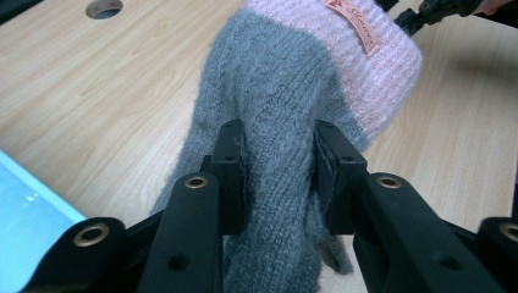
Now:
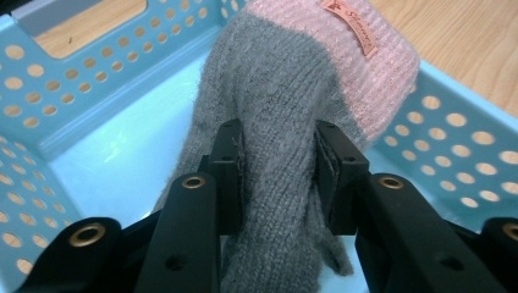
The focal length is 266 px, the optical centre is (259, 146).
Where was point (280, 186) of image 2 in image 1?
moved
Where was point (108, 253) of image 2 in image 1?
on the gripper
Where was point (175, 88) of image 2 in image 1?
out of view
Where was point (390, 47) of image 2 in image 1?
moved
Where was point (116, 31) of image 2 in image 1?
out of view
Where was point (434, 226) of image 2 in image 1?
on the gripper
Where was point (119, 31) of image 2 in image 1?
out of view
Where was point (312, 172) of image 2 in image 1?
moved
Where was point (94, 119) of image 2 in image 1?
out of view
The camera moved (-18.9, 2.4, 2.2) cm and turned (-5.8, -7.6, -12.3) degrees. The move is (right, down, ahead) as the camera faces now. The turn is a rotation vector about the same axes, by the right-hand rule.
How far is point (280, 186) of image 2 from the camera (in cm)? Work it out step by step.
In image 1: it moved, so can't triangulate
Depth by eye ≈ 8.5 cm
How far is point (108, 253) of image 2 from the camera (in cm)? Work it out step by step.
In image 1: it moves with the camera, so can't triangulate
Depth by eye ≈ 5.3 cm
